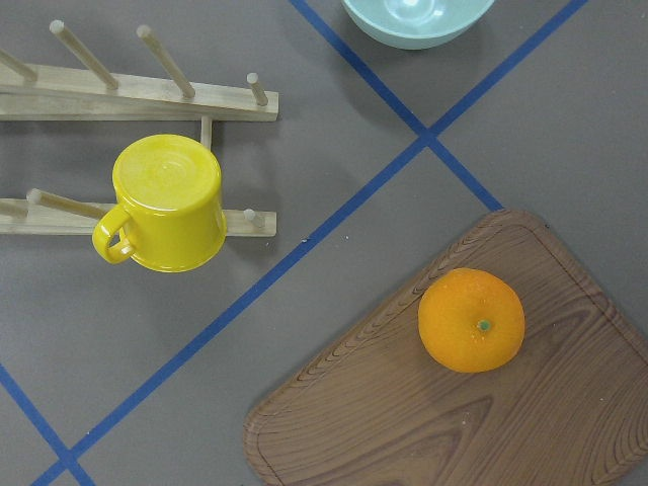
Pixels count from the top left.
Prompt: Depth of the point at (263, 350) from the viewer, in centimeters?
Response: Approx. 38.7 cm.

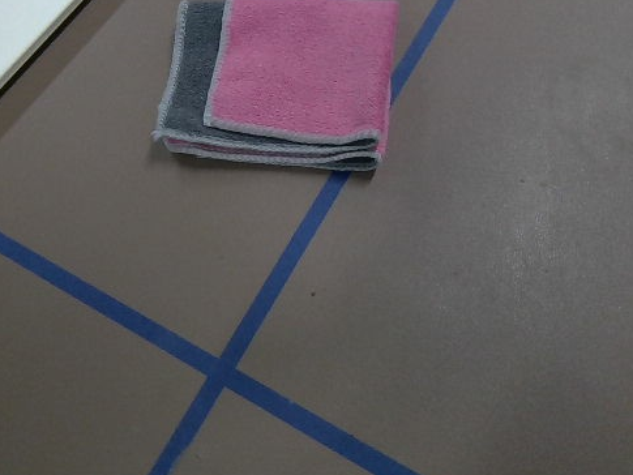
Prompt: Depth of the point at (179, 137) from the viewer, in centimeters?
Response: Approx. 33.2 cm.

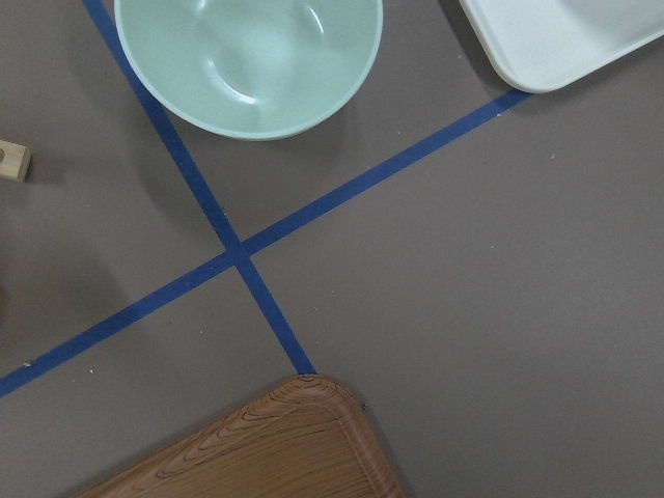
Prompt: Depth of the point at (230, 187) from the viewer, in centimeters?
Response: Approx. 29.4 cm.

